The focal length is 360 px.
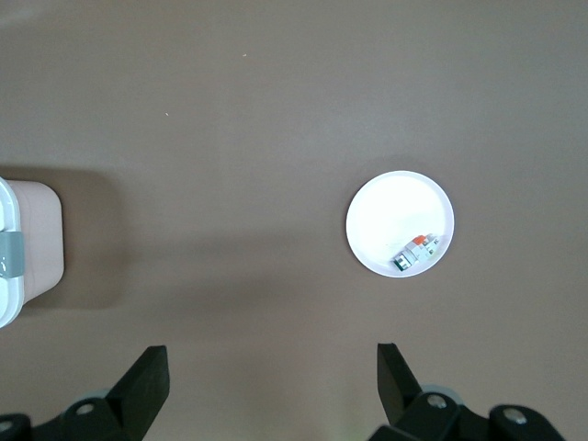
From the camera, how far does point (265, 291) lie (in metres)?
0.65

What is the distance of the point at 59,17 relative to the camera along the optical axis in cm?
60.4

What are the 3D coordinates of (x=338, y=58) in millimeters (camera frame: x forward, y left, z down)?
(597, -71, -276)

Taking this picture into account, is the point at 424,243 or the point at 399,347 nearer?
the point at 424,243

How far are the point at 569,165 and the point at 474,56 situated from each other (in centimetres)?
24.9

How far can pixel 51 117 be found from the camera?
2.044ft

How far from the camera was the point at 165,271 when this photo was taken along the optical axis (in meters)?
0.65

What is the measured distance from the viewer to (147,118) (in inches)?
24.35

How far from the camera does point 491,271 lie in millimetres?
630

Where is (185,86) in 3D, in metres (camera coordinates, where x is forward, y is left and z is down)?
(0.610, 0.192, -0.233)

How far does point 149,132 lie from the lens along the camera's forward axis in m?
0.62

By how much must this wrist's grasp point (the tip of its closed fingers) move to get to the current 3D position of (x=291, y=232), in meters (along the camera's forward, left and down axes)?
(0.470, -0.003, -0.040)

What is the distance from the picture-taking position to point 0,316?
0.50 metres

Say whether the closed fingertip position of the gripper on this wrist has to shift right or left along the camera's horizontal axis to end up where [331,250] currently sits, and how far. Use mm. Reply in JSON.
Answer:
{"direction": "right", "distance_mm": 73}

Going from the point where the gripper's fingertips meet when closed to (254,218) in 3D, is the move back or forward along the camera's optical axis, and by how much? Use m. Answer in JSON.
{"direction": "forward", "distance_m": 0.469}

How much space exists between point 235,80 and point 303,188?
219 mm

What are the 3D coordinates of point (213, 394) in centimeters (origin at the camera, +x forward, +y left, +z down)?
(67.4, 15.7, 32.9)

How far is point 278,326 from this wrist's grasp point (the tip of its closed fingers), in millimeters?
508

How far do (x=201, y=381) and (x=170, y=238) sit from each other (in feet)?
0.92

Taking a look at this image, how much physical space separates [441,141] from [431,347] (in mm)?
373

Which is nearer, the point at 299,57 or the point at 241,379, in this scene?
the point at 299,57

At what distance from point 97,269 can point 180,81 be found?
37.3 centimetres

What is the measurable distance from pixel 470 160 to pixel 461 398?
439 millimetres

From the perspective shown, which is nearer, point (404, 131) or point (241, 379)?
point (404, 131)

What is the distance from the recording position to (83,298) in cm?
66.0
